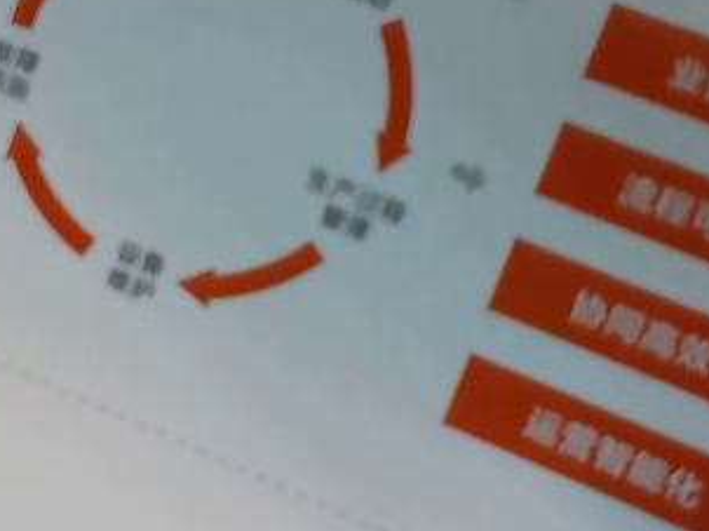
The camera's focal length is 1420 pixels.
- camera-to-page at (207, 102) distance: 142mm
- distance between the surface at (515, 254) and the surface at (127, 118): 42mm
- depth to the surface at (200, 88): 142mm
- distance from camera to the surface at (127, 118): 144mm
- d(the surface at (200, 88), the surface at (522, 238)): 36mm
